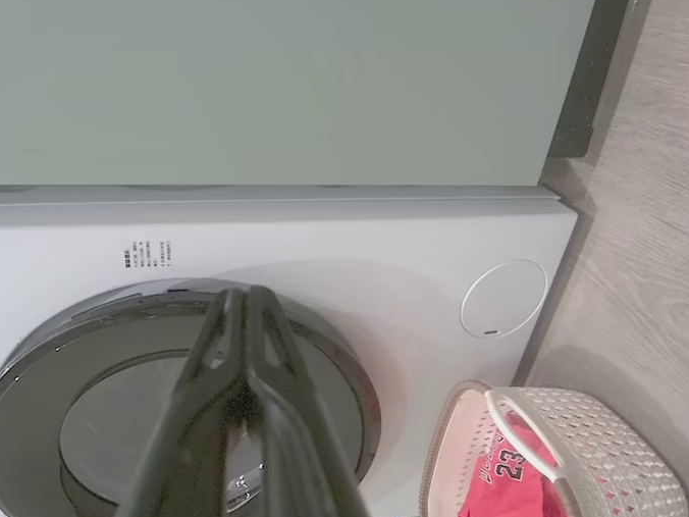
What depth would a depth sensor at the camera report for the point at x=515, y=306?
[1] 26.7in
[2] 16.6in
[1]
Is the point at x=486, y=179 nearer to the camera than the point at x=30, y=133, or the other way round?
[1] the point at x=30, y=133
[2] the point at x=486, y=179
[1]
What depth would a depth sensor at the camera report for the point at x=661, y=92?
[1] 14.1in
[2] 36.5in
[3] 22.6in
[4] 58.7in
[3]
